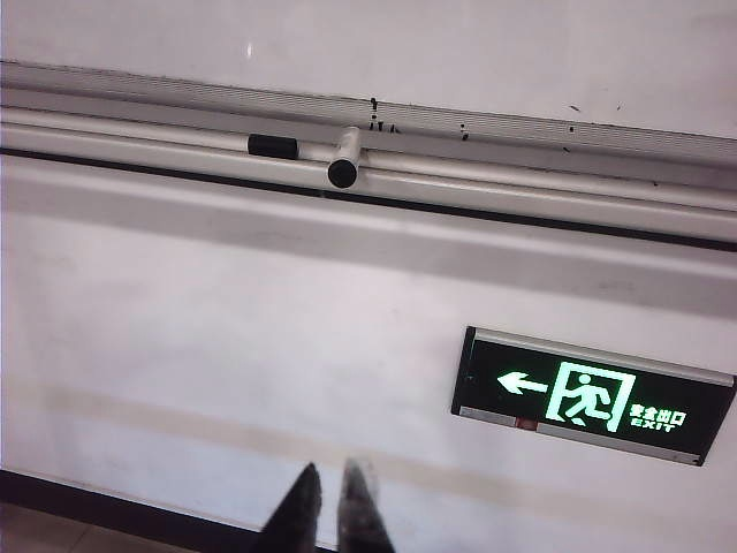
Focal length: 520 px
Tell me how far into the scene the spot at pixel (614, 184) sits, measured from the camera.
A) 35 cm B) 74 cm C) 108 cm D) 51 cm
A) 35 cm
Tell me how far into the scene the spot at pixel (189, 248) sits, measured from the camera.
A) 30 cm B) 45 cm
B) 45 cm
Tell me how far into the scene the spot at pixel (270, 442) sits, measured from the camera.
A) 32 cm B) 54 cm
B) 54 cm
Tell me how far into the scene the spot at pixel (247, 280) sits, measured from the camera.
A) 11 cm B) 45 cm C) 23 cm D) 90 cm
B) 45 cm
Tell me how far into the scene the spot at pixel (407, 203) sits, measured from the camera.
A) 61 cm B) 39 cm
B) 39 cm
